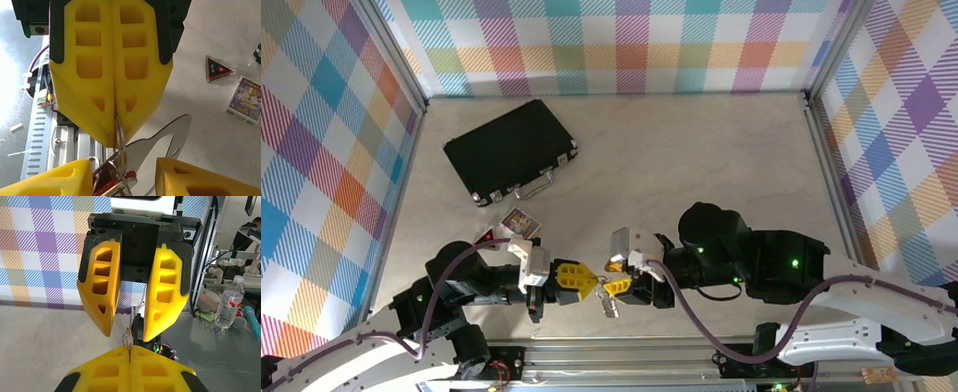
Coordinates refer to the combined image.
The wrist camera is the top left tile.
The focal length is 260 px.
Would you say the spot at pixel x=201, y=80 or the spot at pixel x=239, y=16 is farther from the camera?
the spot at pixel x=239, y=16
Using depth, how far is the spot at pixel x=245, y=135 from the spot at pixel x=32, y=187?
0.473 m
Which lies at a shorter distance from the camera: the spot at pixel x=245, y=135 or the spot at pixel x=227, y=195?
the spot at pixel x=227, y=195
Let me know the depth of the spot at pixel x=99, y=84.
0.101 m
